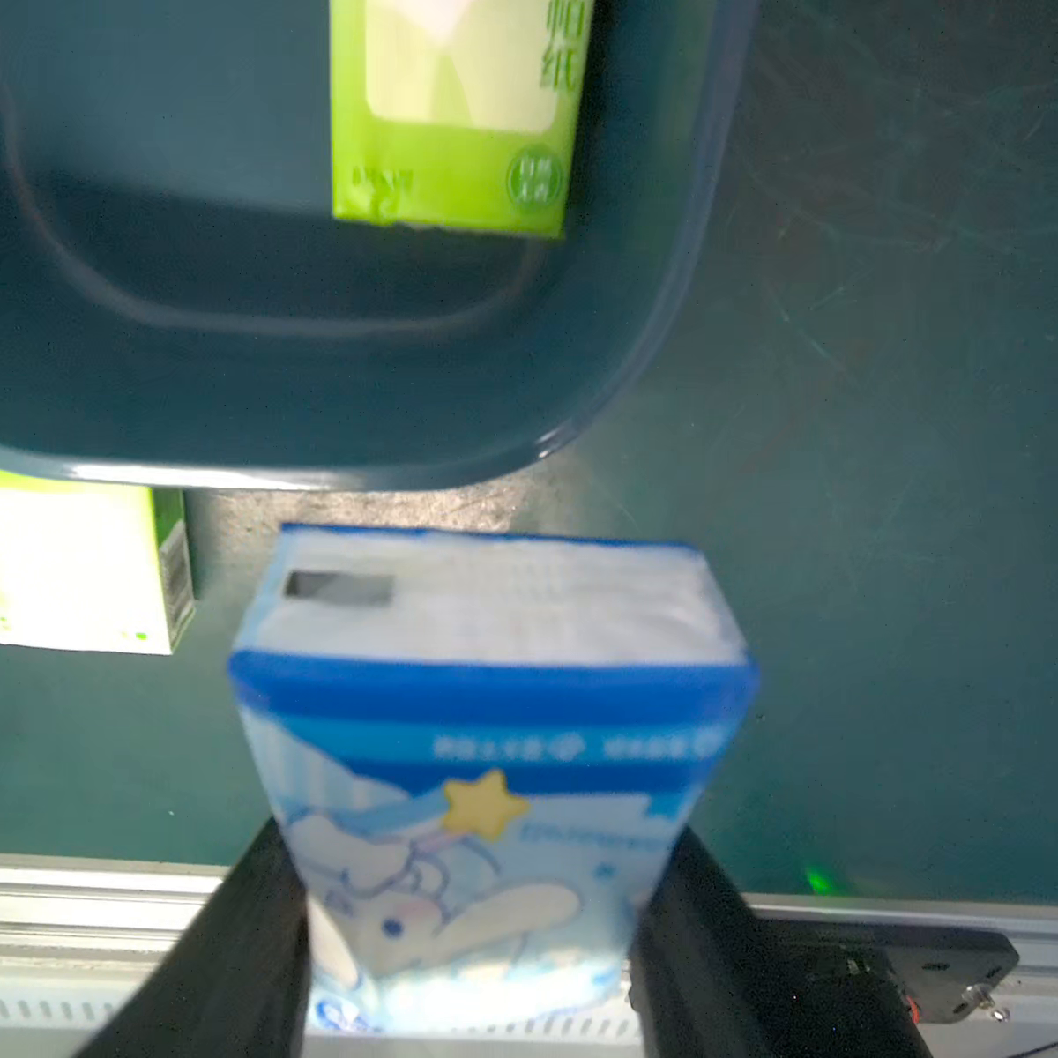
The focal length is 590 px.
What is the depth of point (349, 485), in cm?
11.6
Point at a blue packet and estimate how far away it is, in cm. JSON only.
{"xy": [495, 696], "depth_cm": 5.5}
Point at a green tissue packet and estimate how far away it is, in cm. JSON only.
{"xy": [454, 75], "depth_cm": 12.3}
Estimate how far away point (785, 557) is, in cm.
21.1
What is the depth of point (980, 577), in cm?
22.0
